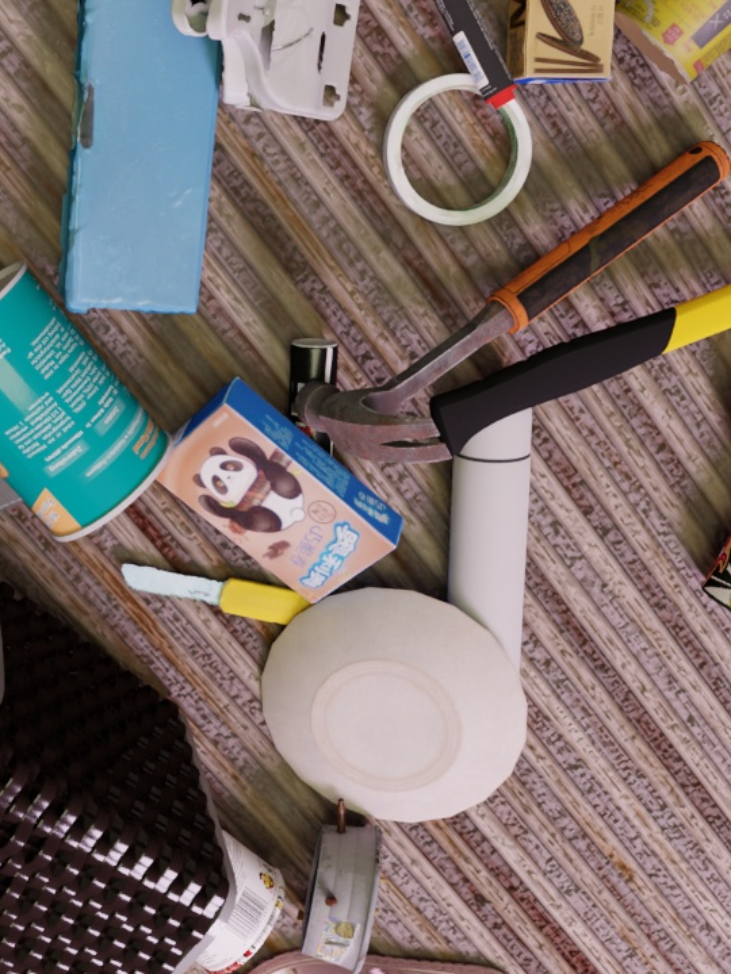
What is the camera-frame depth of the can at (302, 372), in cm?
82.7
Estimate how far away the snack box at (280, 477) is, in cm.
82.3
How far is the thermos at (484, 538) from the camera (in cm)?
85.7
